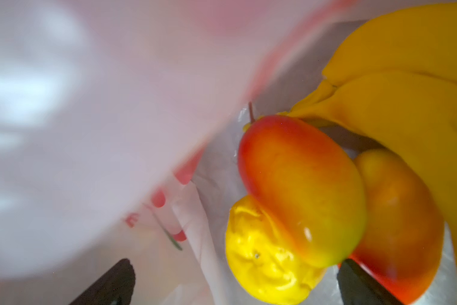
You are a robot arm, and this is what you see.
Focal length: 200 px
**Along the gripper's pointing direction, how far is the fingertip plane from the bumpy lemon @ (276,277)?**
Along the gripper's pointing direction, the bumpy lemon @ (276,277) lies ahead of the fingertips by 11 mm.

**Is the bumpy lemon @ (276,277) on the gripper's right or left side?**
Relative to the end effector, the bumpy lemon @ (276,277) falls on the right.

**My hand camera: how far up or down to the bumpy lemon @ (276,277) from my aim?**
In the tool frame, the up-or-down offset from the tool line to the bumpy lemon @ (276,277) is 21 mm down.

